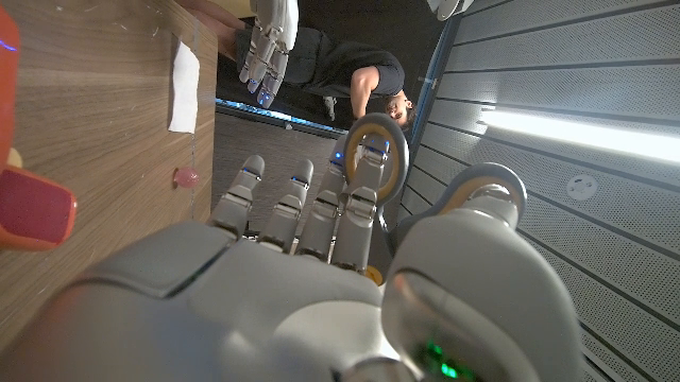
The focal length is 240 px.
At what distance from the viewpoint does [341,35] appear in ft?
6.031

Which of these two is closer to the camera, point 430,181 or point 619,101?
point 619,101

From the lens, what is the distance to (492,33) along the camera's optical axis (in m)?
1.656

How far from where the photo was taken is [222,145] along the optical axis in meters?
1.828

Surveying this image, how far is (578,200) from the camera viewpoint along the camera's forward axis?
1094mm

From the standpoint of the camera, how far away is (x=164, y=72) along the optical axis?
1.281ft

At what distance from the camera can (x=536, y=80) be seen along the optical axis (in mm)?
1336

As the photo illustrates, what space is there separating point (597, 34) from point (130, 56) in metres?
1.738

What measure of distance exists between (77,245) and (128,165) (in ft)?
0.379

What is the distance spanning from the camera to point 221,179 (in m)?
1.861

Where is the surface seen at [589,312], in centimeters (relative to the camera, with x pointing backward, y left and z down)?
(-102.3, -105.9, 45.5)

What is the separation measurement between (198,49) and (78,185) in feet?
1.411

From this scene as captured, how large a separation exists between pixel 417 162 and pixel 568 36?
1.266 m

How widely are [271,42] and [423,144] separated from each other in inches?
82.53

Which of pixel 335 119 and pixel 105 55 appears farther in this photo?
pixel 335 119

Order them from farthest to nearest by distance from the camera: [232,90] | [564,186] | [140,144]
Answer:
[232,90] > [564,186] > [140,144]

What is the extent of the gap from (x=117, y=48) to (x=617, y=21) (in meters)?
1.738

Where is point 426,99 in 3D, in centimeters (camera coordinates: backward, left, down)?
(-216.3, -74.9, -84.6)

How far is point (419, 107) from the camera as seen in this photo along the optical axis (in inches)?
85.41

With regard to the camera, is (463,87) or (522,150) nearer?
(522,150)

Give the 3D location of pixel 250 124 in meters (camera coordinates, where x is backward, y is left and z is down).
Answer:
(-1.870, 0.749, -0.545)

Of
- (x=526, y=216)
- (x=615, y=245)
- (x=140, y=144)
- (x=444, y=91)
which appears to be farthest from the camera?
(x=444, y=91)

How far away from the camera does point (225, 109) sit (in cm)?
178.4
